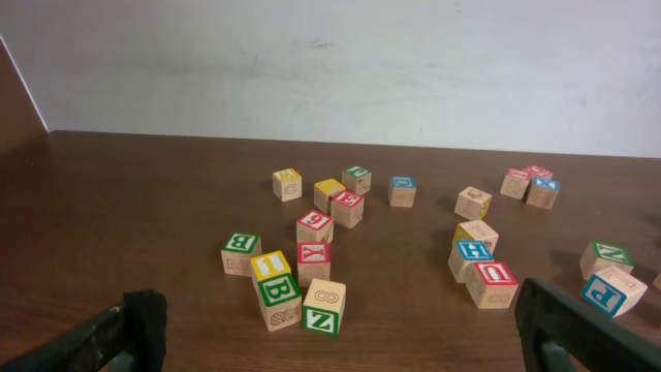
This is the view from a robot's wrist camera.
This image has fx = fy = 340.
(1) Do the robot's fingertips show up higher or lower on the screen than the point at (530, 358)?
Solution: higher
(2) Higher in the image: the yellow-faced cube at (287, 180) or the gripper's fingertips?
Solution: the yellow-faced cube at (287, 180)
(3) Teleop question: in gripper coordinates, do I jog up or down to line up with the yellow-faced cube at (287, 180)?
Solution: down
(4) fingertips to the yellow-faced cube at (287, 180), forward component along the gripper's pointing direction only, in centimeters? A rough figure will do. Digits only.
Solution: 33
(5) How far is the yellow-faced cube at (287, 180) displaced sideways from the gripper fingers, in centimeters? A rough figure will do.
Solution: 6 to the left
